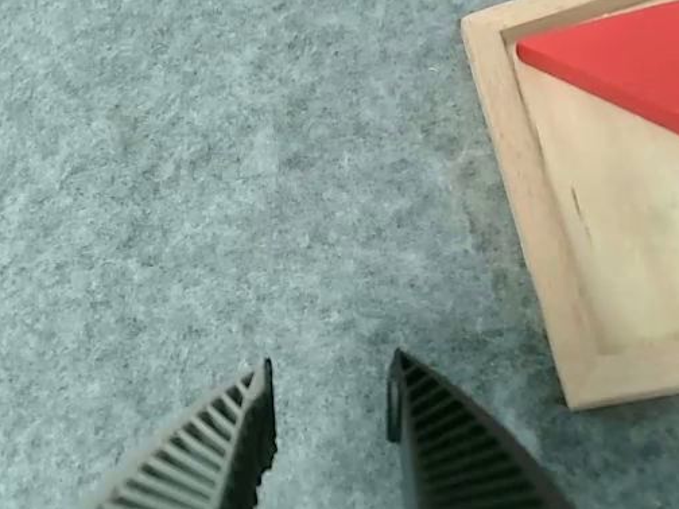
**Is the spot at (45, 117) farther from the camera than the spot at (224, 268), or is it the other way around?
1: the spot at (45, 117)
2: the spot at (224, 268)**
1

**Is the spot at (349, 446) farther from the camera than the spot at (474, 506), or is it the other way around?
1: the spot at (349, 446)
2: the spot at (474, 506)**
1

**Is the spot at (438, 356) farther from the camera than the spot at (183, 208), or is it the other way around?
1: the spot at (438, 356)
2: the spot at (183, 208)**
2

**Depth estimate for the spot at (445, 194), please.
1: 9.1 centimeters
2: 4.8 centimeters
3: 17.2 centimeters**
3

